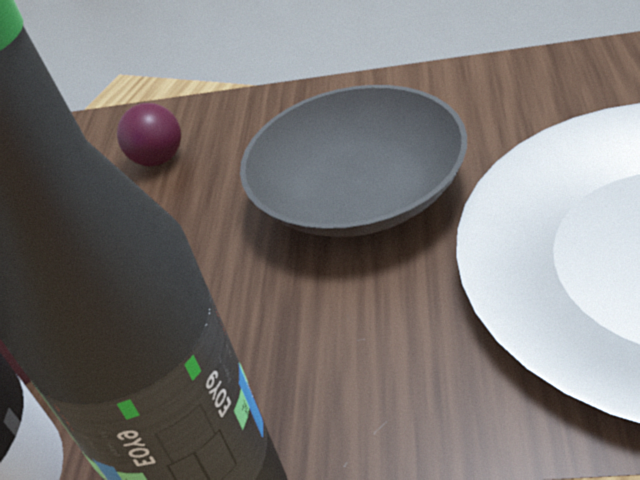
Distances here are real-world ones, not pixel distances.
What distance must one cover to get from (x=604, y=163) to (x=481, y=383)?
15.0 cm

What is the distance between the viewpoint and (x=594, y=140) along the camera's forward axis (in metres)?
0.425

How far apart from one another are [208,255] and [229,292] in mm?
34

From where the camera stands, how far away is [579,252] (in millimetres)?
380

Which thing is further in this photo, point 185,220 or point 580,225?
point 185,220

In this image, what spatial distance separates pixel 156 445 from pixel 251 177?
21.8 cm

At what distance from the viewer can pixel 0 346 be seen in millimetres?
372

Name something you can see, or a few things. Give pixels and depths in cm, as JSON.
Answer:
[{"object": "ball", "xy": [149, 134], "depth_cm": 47.9}]

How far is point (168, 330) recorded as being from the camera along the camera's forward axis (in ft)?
0.725

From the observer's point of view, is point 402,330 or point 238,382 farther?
point 402,330

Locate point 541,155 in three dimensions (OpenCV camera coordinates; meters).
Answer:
(0.118, -0.045, 0.423)

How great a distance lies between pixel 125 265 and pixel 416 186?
256 mm

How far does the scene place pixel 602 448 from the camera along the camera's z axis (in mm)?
309

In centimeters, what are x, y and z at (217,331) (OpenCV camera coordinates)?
(-3.2, 2.9, 24.8)

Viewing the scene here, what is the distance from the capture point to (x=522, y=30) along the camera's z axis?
2.032 meters

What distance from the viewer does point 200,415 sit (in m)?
0.245

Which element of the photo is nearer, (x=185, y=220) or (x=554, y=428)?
(x=554, y=428)

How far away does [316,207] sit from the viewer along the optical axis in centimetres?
44.1
